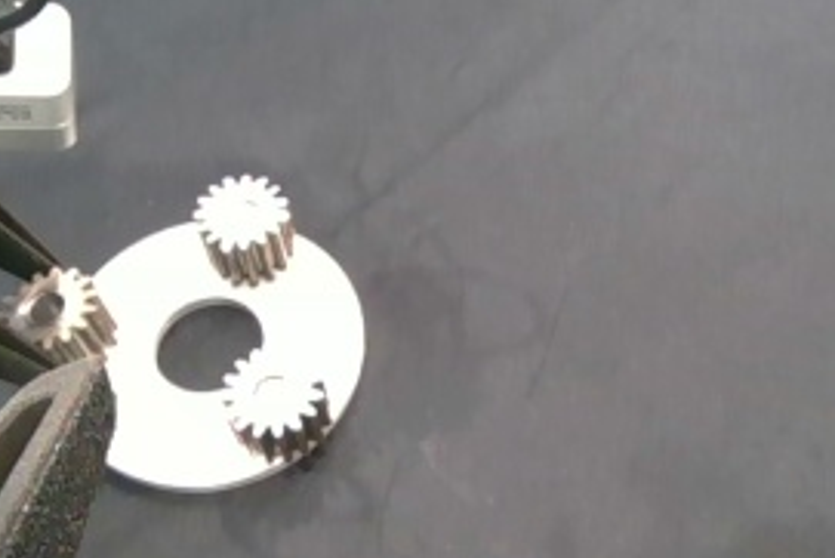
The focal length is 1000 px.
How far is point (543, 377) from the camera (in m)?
0.438
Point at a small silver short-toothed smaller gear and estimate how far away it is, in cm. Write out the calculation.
Location: (241, 211)
Endpoints: (243, 177), (243, 282)
Size in the image = 282 − 177 = 105 px
Actual size ≈ 4.7 cm
Depth = focal length × actual size / size in the image = 1000 × 4.7 / 105 = 44.8 cm
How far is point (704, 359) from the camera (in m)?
0.437
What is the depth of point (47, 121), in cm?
39.0
